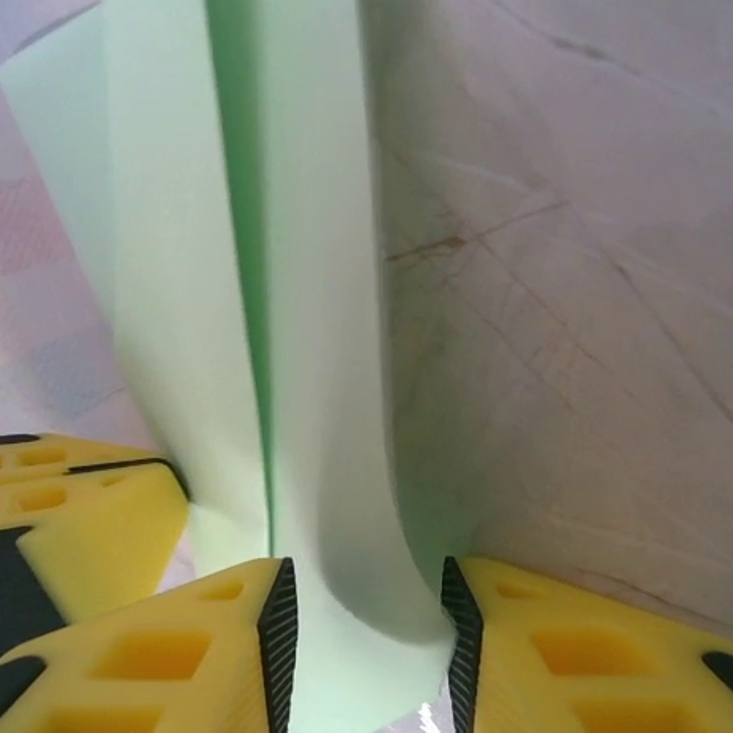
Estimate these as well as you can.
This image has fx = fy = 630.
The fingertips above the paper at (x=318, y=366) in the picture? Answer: No.
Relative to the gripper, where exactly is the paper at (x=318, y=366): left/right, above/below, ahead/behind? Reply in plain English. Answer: The arm brings its fingertips to the paper at (x=318, y=366) by translating the gripper 0.7cm left, 3.0cm up and 1.5cm forward.
